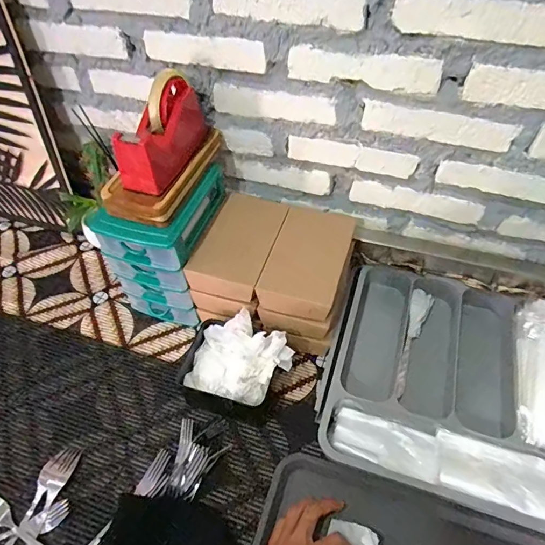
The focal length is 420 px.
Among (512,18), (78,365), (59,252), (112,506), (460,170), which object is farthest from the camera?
(59,252)

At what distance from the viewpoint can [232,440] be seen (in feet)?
1.92

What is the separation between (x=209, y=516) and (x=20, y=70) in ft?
2.33

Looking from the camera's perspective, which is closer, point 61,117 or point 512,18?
point 512,18

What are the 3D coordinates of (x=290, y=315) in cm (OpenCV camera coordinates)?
(2.6, 6.1, 59.4)

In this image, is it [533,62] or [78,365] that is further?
[78,365]

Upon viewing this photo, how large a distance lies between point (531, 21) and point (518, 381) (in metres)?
0.44

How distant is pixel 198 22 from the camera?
1.815 feet

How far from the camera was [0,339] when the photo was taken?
27.94 inches

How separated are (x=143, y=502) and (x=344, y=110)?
0.59 metres

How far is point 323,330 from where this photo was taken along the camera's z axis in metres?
0.60

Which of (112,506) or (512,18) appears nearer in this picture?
(512,18)

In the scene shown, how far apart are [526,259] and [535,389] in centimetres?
20.9

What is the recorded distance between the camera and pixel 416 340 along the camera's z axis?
66.8cm

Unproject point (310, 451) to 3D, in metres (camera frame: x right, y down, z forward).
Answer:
(0.052, 0.250, 0.578)

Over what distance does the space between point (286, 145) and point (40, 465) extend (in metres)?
0.58

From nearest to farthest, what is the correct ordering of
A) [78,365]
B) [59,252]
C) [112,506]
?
[112,506], [78,365], [59,252]

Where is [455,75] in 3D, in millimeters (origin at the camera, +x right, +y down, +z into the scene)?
(221, -237, 513)

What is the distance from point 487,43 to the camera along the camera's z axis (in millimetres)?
480

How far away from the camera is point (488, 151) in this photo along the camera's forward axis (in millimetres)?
564

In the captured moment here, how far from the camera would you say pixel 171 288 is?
2.125ft

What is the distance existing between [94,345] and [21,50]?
47.6cm

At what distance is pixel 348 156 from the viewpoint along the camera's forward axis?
633 millimetres
